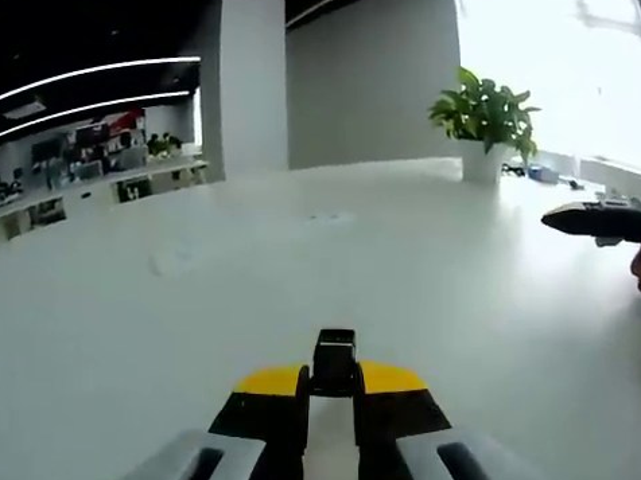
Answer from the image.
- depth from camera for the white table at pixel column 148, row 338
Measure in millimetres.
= 180
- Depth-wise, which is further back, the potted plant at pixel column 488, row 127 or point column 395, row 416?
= potted plant at pixel column 488, row 127
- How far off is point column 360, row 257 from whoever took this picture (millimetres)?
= 309
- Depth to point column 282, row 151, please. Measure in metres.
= 2.703
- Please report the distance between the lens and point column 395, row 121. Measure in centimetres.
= 242.8
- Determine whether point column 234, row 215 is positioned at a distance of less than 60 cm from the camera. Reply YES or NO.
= YES
